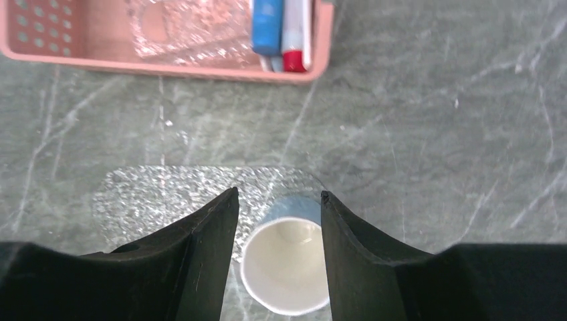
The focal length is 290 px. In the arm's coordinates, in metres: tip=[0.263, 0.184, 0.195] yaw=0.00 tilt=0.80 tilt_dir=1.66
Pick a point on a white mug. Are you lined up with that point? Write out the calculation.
White mug: at (282, 265)
Where the gripper would land if it went straight down: (299, 163)
Error right in the image ≈ -0.011 m
Error up in the image ≈ -0.092 m
Image right, in the arm's axes = (cos(yaw), sin(yaw)) = (cos(0.00), sin(0.00)) = (1.000, 0.000)
Image up, in the arm's axes = (-sin(yaw), cos(yaw)) = (0.000, 1.000)
Move = error right × image right + error up × image up = -0.011 × (1.000, 0.000) + (-0.092) × (0.000, 1.000) = (-0.011, -0.092) m
Target = tip + move = (0.263, 0.184) + (-0.011, -0.092) = (0.252, 0.092) m
Distance to move = √((-0.011)² + (-0.092)²) = 0.093 m
Lined up (within 0.02 m)? 0.093 ≥ 0.02, so no
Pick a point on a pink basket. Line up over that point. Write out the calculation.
Pink basket: at (71, 33)
Where the gripper would land if it went straight down: (299, 163)
Error right in the image ≈ -0.252 m
Error up in the image ≈ 0.146 m
Image right, in the arm's axes = (cos(yaw), sin(yaw)) = (cos(0.00), sin(0.00)) = (1.000, 0.000)
Image up, in the arm's axes = (-sin(yaw), cos(yaw)) = (0.000, 1.000)
Move = error right × image right + error up × image up = -0.252 × (1.000, 0.000) + 0.146 × (0.000, 1.000) = (-0.252, 0.146) m
Target = tip + move = (0.263, 0.184) + (-0.252, 0.146) = (0.011, 0.330) m
Distance to move = √((-0.252)² + 0.146²) = 0.291 m
Lined up before the move (within 0.02 m)? 0.291 ≥ 0.02, so no
